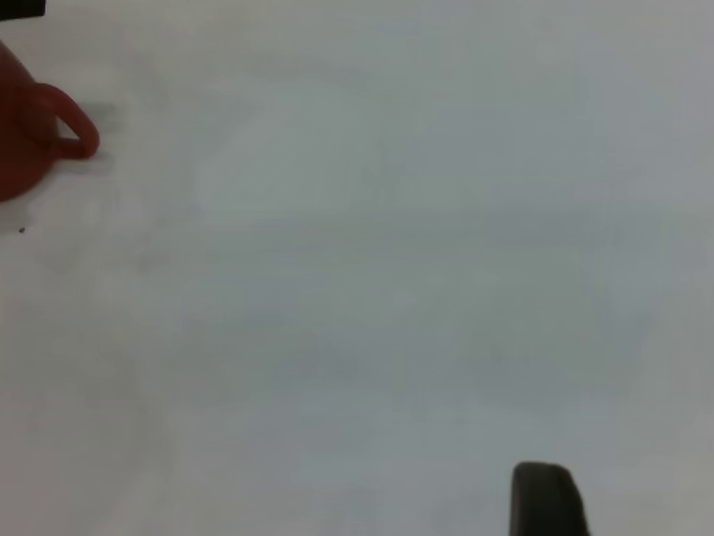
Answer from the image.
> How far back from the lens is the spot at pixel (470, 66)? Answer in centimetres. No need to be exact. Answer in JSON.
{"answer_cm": 62}
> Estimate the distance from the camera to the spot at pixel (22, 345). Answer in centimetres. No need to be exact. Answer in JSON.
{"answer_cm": 53}
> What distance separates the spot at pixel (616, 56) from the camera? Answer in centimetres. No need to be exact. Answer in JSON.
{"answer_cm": 61}
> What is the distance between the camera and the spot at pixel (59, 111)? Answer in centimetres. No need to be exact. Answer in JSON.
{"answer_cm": 56}
